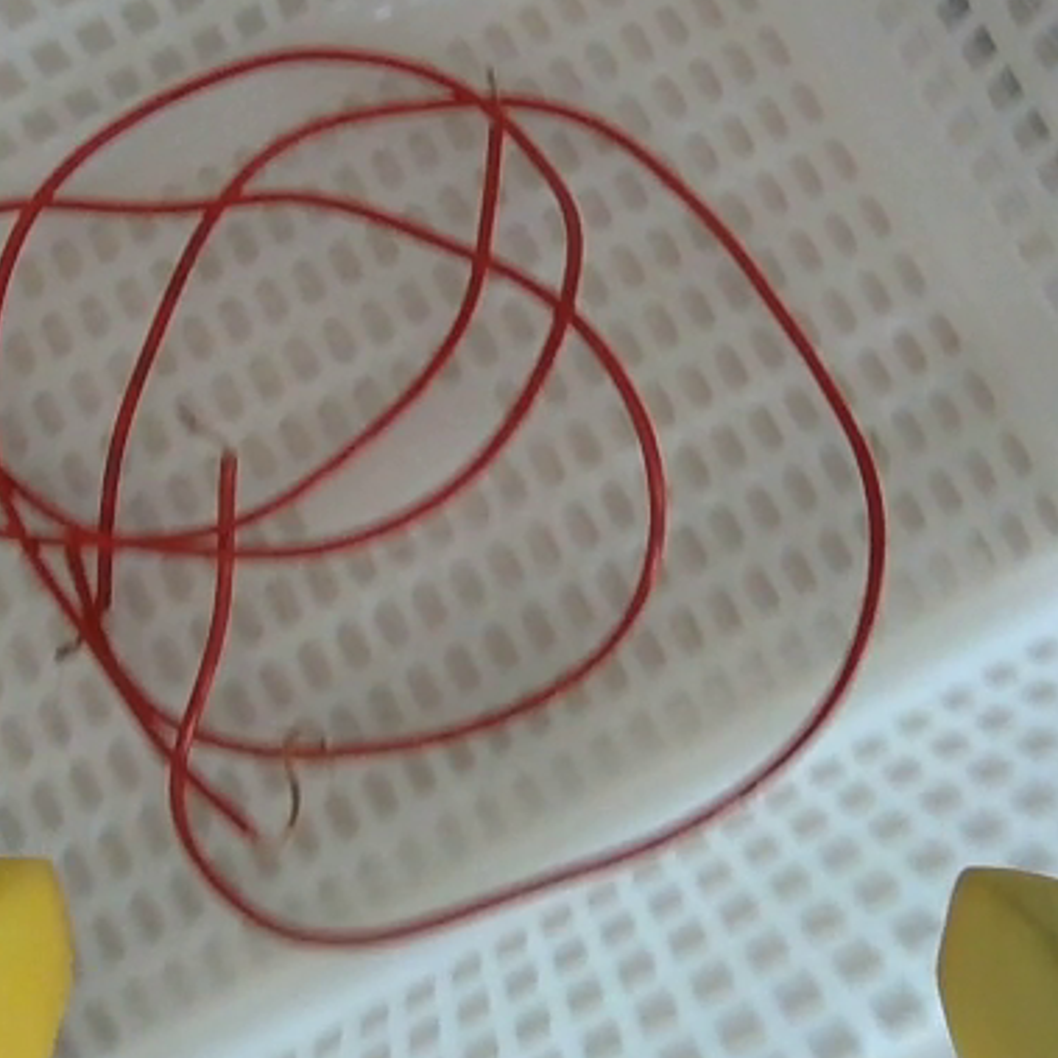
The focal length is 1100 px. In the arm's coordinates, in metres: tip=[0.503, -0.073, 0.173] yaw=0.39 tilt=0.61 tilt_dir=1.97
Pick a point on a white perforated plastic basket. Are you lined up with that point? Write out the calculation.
White perforated plastic basket: pixel (1037, 118)
Where the gripper would land if lowered vertically: (506, 774)
Offset right in the image ~ 0.108 m
Offset up in the image ~ 0.136 m
Image right, in the arm's axes = (cos(yaw), sin(yaw)) = (cos(0.39), sin(0.39)) = (0.925, 0.380)
Image up, in the arm's axes = (-sin(yaw), cos(yaw)) = (-0.380, 0.925)
Move = offset right * image right + offset up * image up = 0.108 * (0.925, 0.380) + 0.136 * (-0.380, 0.925) = (0.048, 0.167) m
New position = tip + move = (0.503, -0.073) + (0.048, 0.167) = (0.551, 0.094) m
Length of the move = sqrt(0.048**2 + 0.167**2) = 0.174 m
Lined up (within 0.02 m)? 0.174 >= 0.02, so no
